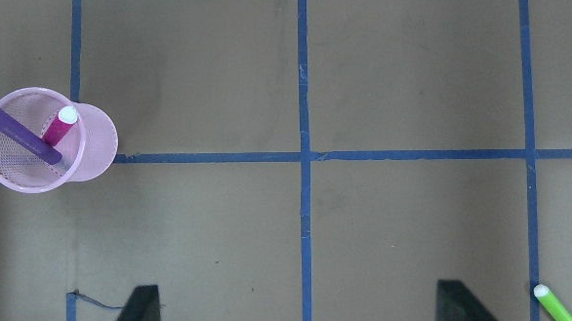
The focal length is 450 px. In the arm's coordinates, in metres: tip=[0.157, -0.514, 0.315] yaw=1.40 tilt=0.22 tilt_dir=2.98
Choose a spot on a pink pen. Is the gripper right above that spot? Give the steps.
Pink pen: pixel (65, 119)
Where the gripper would land: (276, 218)
Gap right in the image ≈ -0.171 m
Gap up in the image ≈ 0.092 m
Image right, in the arm's axes = (cos(yaw), sin(yaw)) = (cos(1.40), sin(1.40)) = (0.170, 0.985)
Image up, in the arm's axes = (-sin(yaw), cos(yaw)) = (-0.985, 0.170)
Move = gap right × image right + gap up × image up = -0.171 × (0.170, 0.985) + 0.092 × (-0.985, 0.170) = (-0.120, -0.153) m
Target = tip + move = (0.157, -0.514) + (-0.120, -0.153) = (0.037, -0.667) m
Distance to move = √((-0.120)² + (-0.153)²) = 0.194 m
Lined up (within 0.02 m)? 0.194 ≥ 0.02, so no
